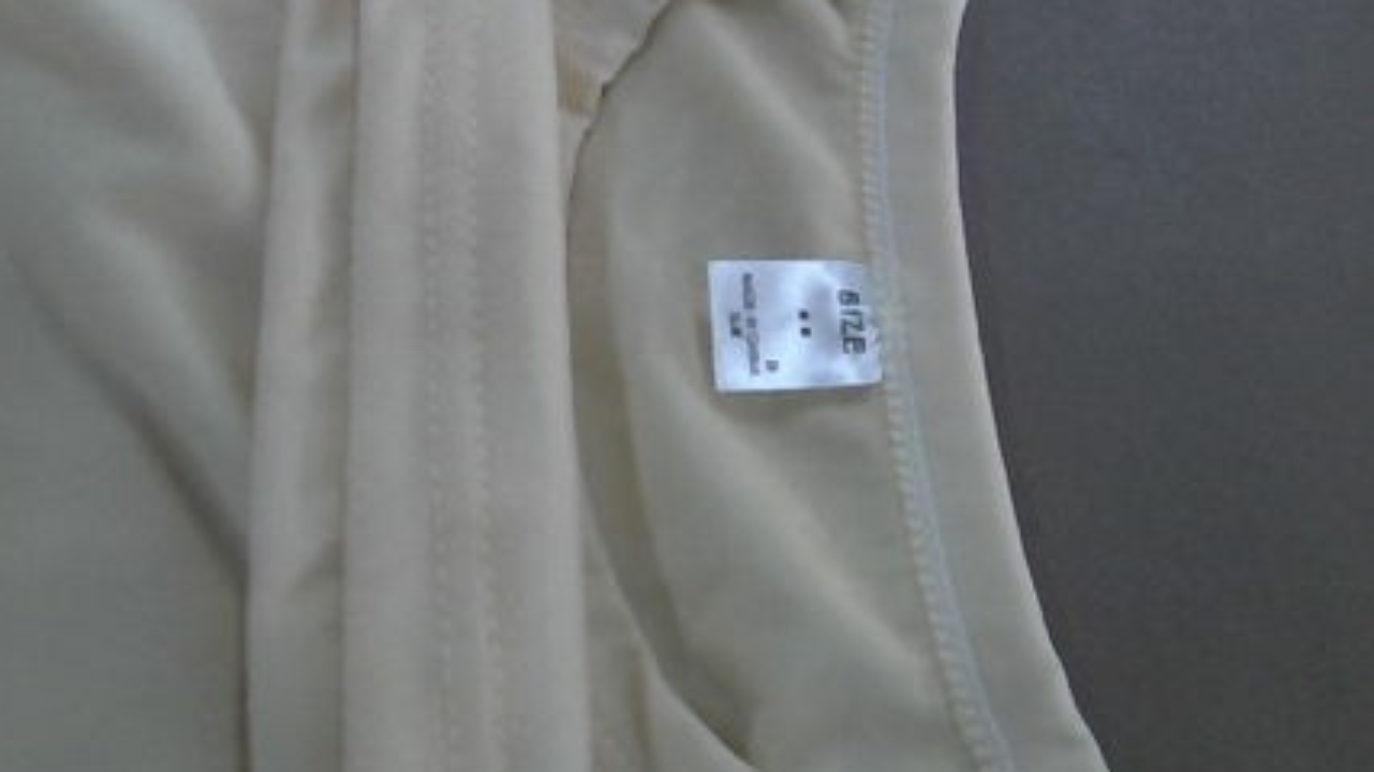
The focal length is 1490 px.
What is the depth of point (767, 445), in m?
0.219
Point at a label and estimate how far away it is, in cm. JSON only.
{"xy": [793, 323], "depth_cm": 22.4}
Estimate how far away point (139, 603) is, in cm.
20.8
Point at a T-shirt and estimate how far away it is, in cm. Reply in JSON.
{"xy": [336, 532], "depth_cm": 21.3}
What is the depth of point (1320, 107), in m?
0.243
